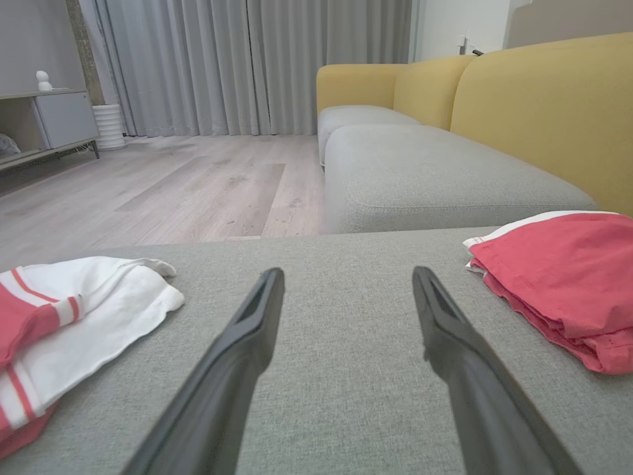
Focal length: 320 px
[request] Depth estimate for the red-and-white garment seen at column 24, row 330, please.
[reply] Roughly 198 mm.
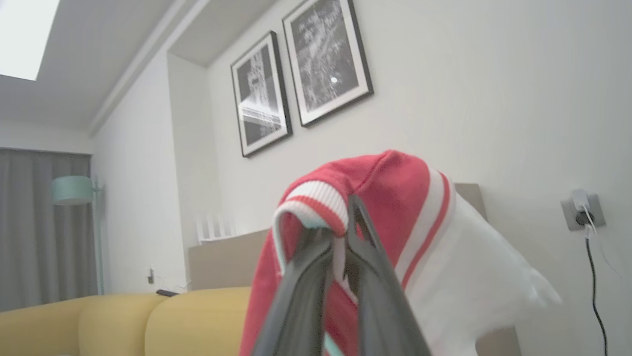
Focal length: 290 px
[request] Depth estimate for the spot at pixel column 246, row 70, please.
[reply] Roughly 1785 mm.
